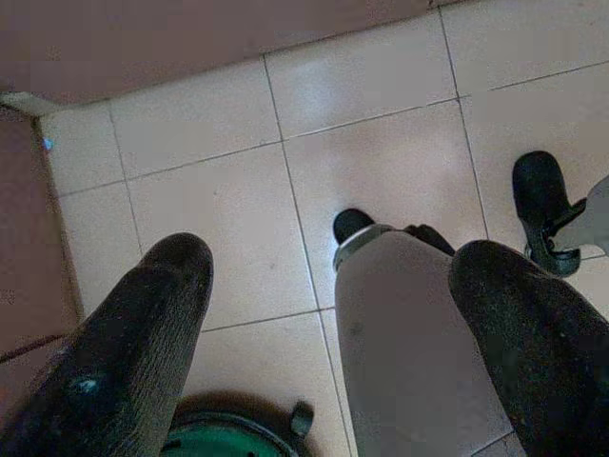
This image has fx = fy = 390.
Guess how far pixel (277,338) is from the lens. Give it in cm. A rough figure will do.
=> Approximately 65 cm.
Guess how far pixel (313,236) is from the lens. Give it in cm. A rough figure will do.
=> Approximately 64 cm.
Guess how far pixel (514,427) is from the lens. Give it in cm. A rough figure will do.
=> Approximately 8 cm.
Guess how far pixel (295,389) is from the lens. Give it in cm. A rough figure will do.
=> Approximately 65 cm.
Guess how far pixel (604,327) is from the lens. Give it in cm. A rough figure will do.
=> Approximately 7 cm.
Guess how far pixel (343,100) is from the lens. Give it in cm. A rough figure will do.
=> Approximately 60 cm.
